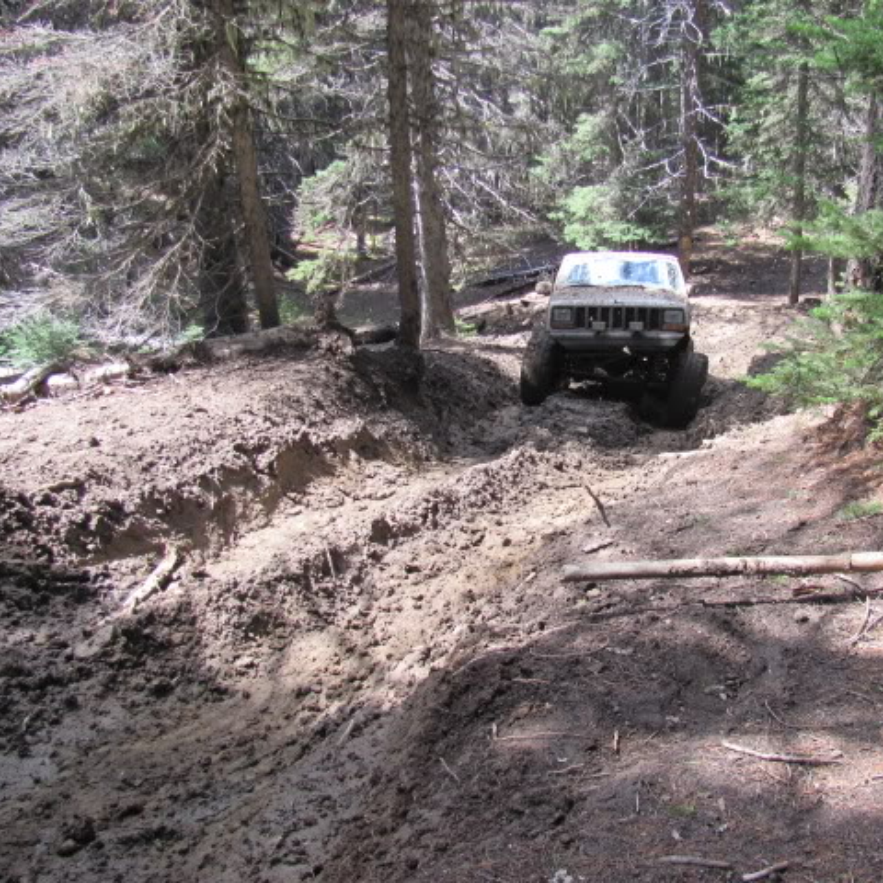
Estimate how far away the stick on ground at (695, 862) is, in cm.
288.6
